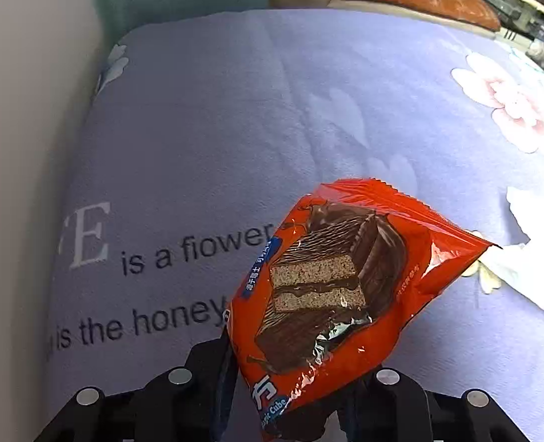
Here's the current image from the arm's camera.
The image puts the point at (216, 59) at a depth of 9.1 inches.
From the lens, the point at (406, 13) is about 26.9 inches away.
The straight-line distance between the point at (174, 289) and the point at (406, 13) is 37.3 inches.
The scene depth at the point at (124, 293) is 5.6 inches.
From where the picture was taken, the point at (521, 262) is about 6.0 inches away.
